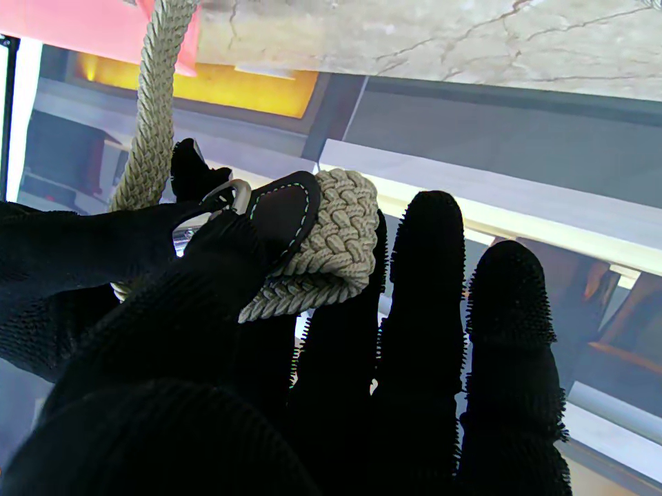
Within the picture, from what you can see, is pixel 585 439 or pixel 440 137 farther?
pixel 440 137

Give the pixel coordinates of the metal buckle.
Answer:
(225, 196)

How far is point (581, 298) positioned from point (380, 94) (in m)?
0.31

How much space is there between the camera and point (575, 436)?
1.027 feet

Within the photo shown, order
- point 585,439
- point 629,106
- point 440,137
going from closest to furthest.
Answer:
point 585,439
point 629,106
point 440,137

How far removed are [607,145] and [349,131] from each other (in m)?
0.26

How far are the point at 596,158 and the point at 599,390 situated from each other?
0.651 feet

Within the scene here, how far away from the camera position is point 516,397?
0.11 metres

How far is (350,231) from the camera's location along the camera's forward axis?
100mm

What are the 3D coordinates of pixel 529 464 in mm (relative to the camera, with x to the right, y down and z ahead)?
(50, 55, 96)

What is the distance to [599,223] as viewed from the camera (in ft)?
1.10

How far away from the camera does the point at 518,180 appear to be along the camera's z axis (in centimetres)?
37.3

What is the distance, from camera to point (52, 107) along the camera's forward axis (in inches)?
32.70

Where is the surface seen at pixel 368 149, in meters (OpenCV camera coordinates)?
(0.044, -0.117, 0.460)

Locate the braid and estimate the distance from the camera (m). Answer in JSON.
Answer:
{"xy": [336, 235], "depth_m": 0.099}

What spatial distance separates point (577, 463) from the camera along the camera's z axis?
30.9cm

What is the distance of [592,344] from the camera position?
0.32 metres

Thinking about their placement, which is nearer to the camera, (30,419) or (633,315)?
(633,315)

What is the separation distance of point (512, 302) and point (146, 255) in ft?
0.37
